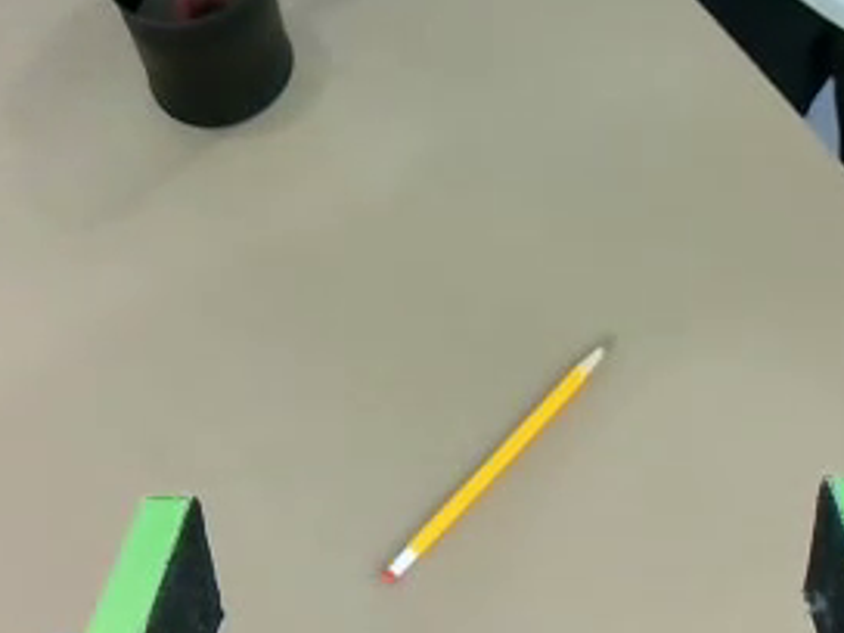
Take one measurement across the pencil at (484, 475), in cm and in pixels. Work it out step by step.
Physical span ≈ 15.5 cm
Opposite edges: (384, 582), (607, 345)
Span in the image = √((607 - 384)² + (582 - 345)²) = 325 px
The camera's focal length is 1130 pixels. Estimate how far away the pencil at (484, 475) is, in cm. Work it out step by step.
Distance from the camera = focal length · physical span / span in the image = 1130 · 15.5 / 325 = 53.9 cm
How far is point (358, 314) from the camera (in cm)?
55.2
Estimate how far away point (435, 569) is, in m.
0.499
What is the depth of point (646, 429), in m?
0.531
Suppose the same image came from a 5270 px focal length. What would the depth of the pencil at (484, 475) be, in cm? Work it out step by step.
Distance from the camera = focal length · physical span / span in the image = 5270 · 15.5 / 325 = 251.3 cm
